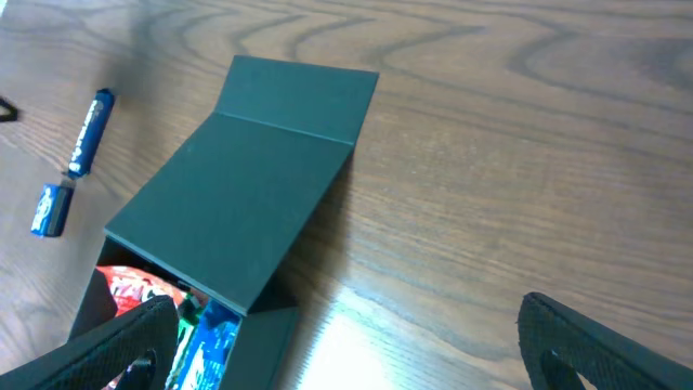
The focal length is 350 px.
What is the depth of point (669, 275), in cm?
23.4
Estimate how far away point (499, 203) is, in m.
0.286
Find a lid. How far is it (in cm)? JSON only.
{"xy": [212, 220], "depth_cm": 33.2}
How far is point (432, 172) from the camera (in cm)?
31.3
